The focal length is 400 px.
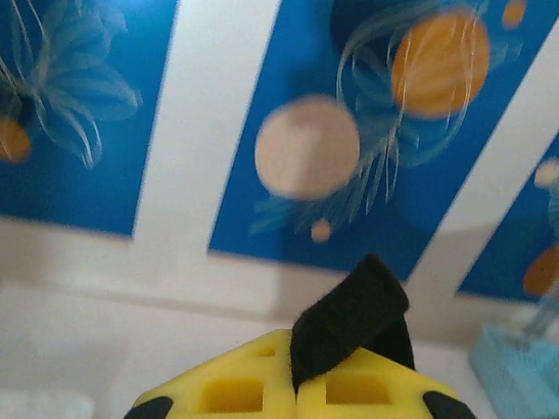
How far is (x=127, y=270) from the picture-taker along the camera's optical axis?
2.316 feet

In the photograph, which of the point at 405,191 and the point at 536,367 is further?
the point at 536,367

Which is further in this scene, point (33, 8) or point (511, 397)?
point (511, 397)

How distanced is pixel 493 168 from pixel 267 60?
45.1cm

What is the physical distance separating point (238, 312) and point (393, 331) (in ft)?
2.393

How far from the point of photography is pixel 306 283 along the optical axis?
2.566ft

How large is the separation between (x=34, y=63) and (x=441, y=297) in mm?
841

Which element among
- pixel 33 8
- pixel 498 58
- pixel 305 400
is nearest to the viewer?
pixel 305 400

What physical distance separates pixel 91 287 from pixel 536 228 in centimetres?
86.5

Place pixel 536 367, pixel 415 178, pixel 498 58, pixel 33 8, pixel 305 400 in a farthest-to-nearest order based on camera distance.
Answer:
1. pixel 536 367
2. pixel 415 178
3. pixel 498 58
4. pixel 33 8
5. pixel 305 400

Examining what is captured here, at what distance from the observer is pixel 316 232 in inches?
28.48

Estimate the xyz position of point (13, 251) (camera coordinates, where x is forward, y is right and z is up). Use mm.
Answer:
(655, -427, -68)

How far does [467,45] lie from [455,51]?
2.0cm

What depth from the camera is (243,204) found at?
0.673m

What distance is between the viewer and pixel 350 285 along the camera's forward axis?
0.239ft

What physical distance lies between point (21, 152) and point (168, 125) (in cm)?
20.9

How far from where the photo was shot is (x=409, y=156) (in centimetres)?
67.3

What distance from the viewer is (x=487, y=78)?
24.48 inches

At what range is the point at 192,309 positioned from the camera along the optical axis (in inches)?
29.97

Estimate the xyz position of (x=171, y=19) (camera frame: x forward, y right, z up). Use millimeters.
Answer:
(518, -140, 246)

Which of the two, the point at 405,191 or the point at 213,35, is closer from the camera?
the point at 213,35

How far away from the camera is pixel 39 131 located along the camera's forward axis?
564mm

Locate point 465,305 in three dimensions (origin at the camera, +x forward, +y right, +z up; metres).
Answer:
(0.884, 0.415, -0.213)
